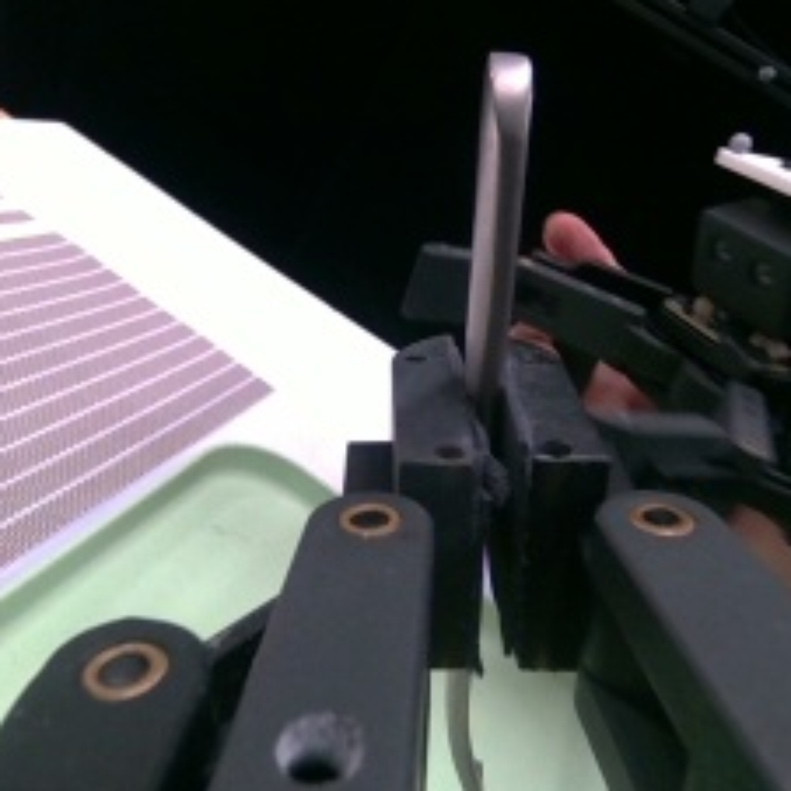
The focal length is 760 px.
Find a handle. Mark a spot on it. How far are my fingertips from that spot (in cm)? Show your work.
Where the fingertips would meet: pixel (459, 405), depth ≈ 11.2 cm
Handle: pixel (505, 197), depth ≈ 8.4 cm
Ahead = object depth - fingertip depth = 8.4 - 11.2 = -2.8 cm
Right of the fingertips ≈ 0.3 cm
Down from the fingertips ≈ -2.4 cm
Distance = √(ahead² + right² + down²) = √((-2.8)² + 0.3² + (-2.4)²) = 3.7 cm
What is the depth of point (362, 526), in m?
0.073
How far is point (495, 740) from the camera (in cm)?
27.1
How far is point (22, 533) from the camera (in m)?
0.243
